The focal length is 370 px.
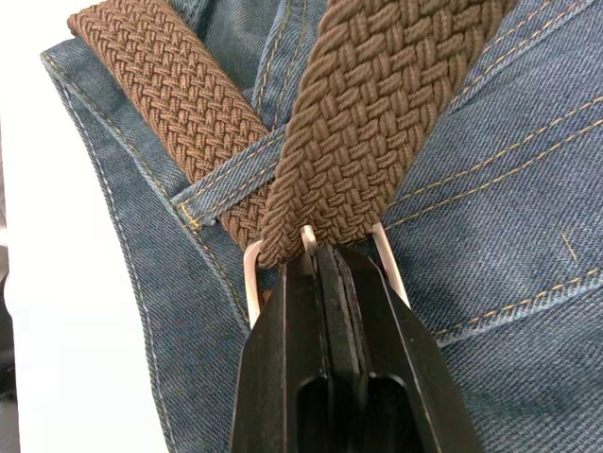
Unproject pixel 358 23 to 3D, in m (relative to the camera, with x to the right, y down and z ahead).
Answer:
(0.010, -0.034, 0.062)

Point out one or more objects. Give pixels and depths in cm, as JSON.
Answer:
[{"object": "buckle", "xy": [316, 250], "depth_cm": 8.1}]

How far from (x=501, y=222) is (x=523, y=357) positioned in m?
0.03

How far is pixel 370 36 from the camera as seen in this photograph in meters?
0.06

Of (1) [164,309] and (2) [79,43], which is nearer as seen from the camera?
(1) [164,309]

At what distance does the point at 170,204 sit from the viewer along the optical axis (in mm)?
111

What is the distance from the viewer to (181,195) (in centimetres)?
10.9

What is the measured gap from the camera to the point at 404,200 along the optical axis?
0.10m

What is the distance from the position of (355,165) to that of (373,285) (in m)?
0.03

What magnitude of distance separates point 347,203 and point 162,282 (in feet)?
0.20

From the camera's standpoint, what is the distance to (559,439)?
0.251 feet

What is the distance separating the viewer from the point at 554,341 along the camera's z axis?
0.08 m

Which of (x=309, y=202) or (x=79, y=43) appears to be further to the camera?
(x=79, y=43)

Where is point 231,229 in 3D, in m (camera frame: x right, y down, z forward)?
(-0.020, 0.001, 0.103)

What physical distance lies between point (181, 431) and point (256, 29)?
12.7 cm

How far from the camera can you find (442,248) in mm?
97

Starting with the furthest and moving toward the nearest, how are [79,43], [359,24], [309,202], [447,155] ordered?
[79,43], [447,155], [309,202], [359,24]

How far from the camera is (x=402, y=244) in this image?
0.10 meters
